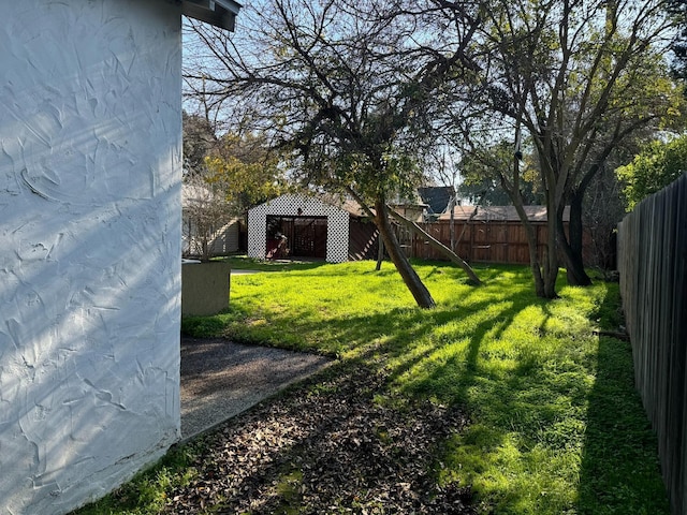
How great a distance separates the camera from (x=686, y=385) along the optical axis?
7.72 ft

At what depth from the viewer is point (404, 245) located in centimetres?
2030

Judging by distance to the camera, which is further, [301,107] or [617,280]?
[617,280]

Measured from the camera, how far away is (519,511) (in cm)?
283

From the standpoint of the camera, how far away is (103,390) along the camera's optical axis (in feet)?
9.87

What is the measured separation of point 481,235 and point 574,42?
12165 mm

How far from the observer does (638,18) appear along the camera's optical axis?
27.1 feet

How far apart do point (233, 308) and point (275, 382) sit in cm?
400

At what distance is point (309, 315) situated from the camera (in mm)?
8555

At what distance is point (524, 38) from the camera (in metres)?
7.23

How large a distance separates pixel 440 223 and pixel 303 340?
15657mm

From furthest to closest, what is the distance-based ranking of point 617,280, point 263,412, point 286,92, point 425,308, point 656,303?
point 617,280
point 425,308
point 286,92
point 263,412
point 656,303

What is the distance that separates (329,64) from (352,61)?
1.20ft

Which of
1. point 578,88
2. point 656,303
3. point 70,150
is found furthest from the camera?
point 578,88

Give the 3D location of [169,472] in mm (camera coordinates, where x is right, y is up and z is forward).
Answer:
(-1194, -1473, 3295)

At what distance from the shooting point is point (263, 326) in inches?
301

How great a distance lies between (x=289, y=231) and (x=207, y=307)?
1706cm

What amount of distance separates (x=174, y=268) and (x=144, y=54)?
4.79ft

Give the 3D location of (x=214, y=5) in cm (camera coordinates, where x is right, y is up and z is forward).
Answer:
(-92, 178, 341)

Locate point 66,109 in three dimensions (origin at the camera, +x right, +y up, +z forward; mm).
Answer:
(-1572, 836, 2729)

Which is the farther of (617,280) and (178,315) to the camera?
(617,280)

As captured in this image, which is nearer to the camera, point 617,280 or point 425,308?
point 425,308

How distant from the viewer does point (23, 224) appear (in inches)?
100
